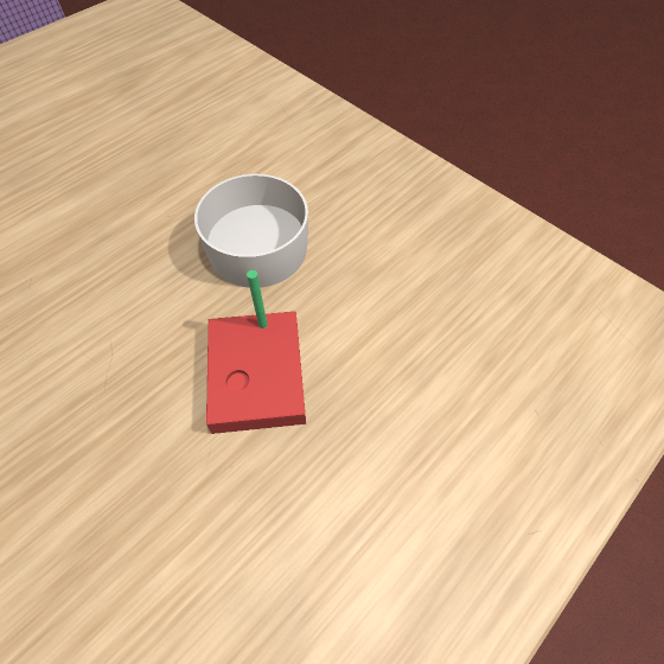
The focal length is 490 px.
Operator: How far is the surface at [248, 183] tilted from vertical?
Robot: 2 deg
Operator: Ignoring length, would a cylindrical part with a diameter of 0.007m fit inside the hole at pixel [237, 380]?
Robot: yes
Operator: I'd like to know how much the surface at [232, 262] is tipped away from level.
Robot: 88 deg
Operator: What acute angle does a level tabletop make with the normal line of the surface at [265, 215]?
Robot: 90 deg
